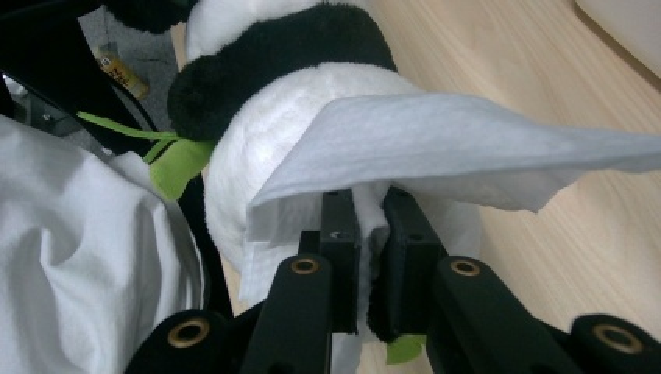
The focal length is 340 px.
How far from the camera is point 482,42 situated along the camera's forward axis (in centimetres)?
26.6

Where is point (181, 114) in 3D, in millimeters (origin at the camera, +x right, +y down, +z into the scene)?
(-65, -32, 148)

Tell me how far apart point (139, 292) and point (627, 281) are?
1.126 feet

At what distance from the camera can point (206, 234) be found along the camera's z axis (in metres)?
0.349

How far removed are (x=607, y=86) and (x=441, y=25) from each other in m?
0.127

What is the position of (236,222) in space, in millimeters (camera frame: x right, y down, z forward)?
(-36, 13, 130)

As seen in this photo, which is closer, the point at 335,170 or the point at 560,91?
the point at 335,170

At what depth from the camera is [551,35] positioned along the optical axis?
25.8 centimetres

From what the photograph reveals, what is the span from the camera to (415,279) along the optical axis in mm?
73

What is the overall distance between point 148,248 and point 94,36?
147.0 centimetres

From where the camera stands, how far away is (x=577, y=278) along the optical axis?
19.9cm

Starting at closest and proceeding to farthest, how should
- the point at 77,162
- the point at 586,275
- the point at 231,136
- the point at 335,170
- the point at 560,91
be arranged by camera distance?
1. the point at 335,170
2. the point at 231,136
3. the point at 586,275
4. the point at 560,91
5. the point at 77,162

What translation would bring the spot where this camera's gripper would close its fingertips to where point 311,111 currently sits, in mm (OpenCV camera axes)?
(-15, -33, 4)

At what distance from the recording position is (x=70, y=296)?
10.31 inches

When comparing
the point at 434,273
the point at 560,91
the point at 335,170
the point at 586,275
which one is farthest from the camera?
the point at 560,91

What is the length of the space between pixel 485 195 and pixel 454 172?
14mm

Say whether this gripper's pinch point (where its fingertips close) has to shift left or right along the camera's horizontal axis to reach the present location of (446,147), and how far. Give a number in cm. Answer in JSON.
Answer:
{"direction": "right", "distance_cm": 2.2}

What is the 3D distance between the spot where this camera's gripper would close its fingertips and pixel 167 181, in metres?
0.086

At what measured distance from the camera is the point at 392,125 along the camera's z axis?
0.093 m

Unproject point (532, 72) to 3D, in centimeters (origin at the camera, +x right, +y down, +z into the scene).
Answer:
(15.0, -8.5, 25.0)

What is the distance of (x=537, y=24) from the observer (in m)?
0.263

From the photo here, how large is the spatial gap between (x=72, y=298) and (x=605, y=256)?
37.3 cm

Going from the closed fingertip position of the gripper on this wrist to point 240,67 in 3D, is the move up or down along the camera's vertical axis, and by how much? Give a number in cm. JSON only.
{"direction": "up", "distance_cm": 5.9}

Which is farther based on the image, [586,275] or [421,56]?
[421,56]

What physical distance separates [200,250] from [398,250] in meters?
0.306

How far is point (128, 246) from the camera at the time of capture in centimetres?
28.7

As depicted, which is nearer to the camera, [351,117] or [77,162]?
[351,117]
